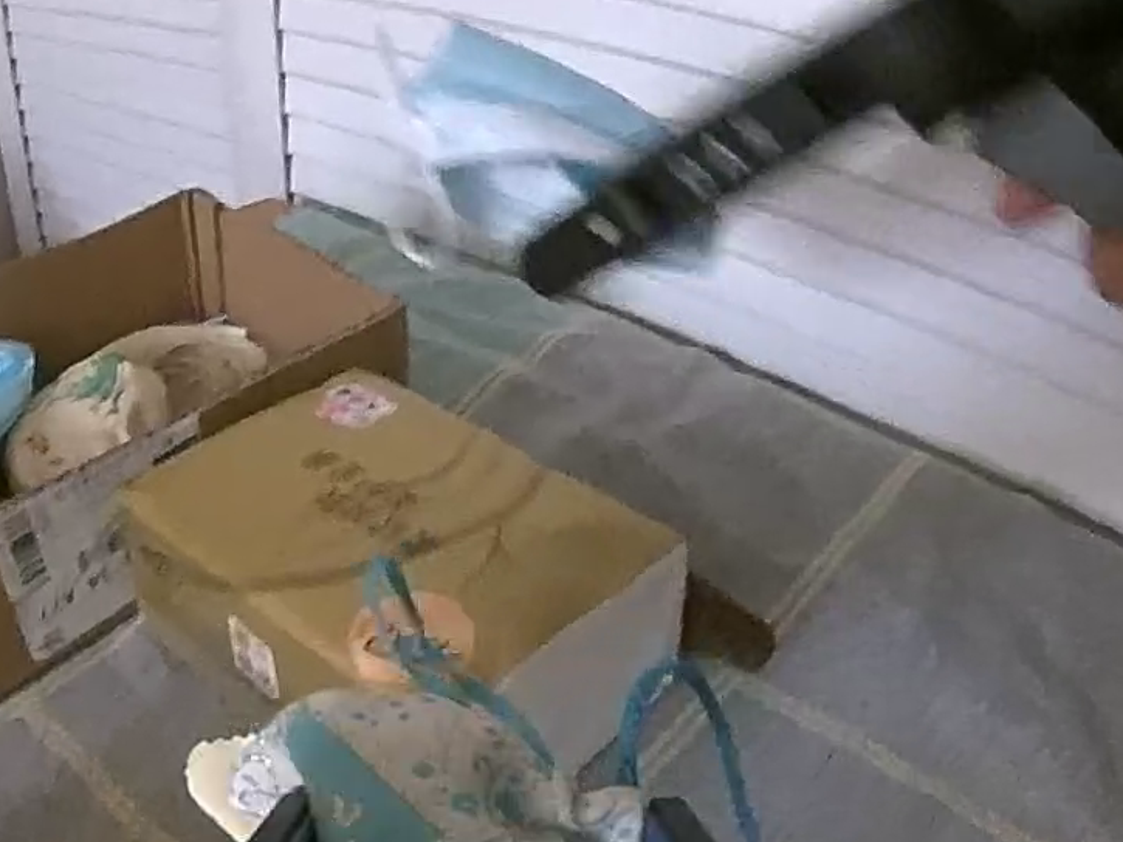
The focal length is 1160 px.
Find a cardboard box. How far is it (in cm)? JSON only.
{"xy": [546, 588], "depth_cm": 28.5}
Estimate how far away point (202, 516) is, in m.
0.308
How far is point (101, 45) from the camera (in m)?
0.785
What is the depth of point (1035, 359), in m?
0.401
